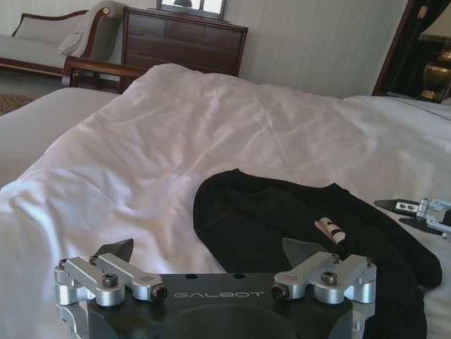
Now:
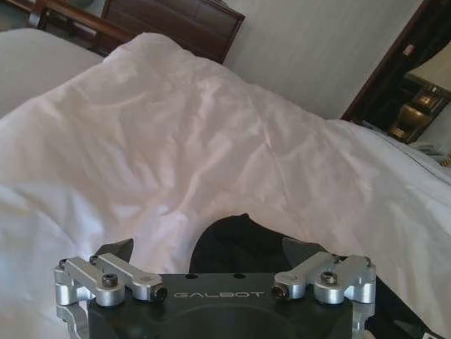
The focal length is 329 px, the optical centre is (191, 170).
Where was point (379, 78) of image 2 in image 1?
[398, 48]
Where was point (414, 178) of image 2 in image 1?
[432, 128]
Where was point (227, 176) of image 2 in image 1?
[229, 152]
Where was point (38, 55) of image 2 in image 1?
[74, 106]
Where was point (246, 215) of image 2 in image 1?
[237, 169]
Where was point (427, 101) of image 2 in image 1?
[450, 55]
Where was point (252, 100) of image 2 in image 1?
[258, 96]
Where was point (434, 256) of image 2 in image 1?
[439, 184]
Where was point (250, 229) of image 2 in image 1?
[241, 177]
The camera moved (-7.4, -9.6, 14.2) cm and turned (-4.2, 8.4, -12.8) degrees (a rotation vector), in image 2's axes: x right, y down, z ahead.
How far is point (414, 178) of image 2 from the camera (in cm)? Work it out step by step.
Same point in image 1: (432, 128)
Lens distortion: small
Without the rotation = (432, 128) rotated by (4.2, -8.4, 12.8) degrees = (371, 153)
Shift in x = 371 - 414 = -43 px
Pixels from centre = 371 - 191 = 180 px
Depth = (focal length * move right - pixels from centre * move ahead) / shift = (329 * (-7.4) - 180 * 14.2) / (-43) = (-2434.6 - 2556) / (-43) = -4990.6 / (-43) = 116.1 cm
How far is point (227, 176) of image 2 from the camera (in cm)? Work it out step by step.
Same point in image 1: (229, 152)
Lens distortion: small
Without the rotation = (229, 152) rotated by (4.2, -8.4, 12.8) degrees = (187, 132)
Shift in y = 132 - 176 = -44 px
Pixels from centre = 132 - 170 = -38 px
Depth = (focal length * move down - pixels from centre * move ahead) / shift = (329 * (-9.6) - (-38) * 14.2) / (-44) = (-3158.4 - (-539.6)) / (-44) = -2618.8 / (-44) = 59.5 cm
